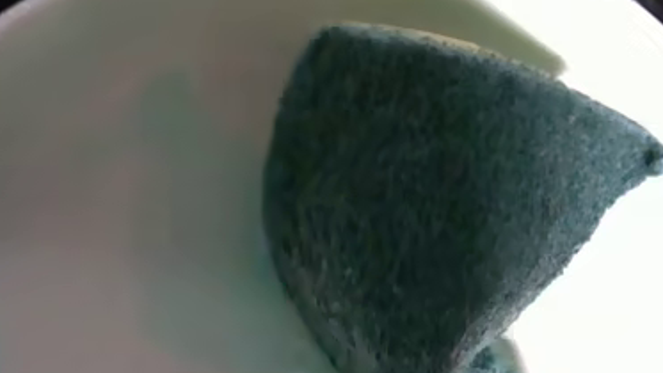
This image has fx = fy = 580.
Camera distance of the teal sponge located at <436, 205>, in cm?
8.7
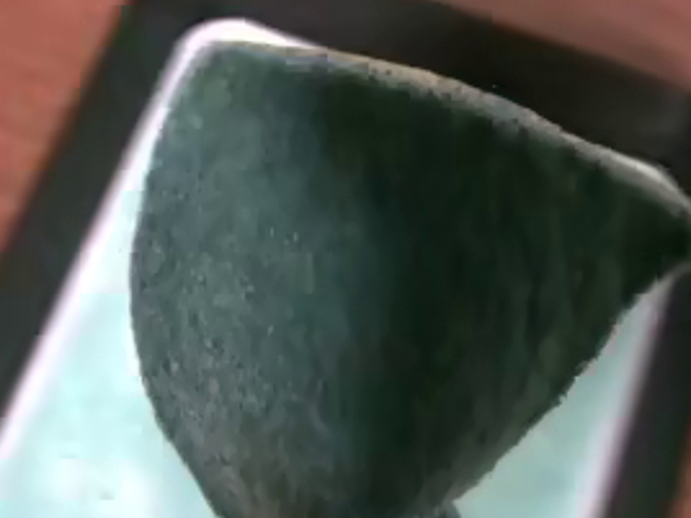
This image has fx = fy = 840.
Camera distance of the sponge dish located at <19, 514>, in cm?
23.2
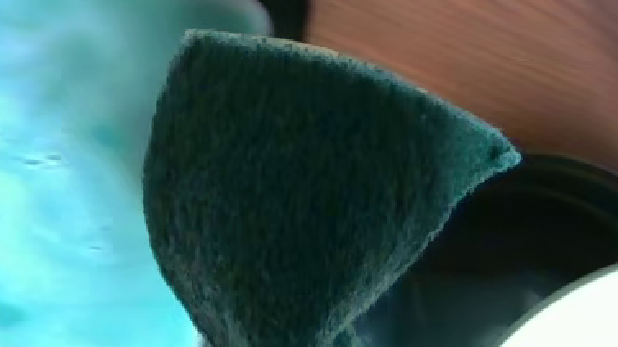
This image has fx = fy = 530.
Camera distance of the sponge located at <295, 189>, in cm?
8.6
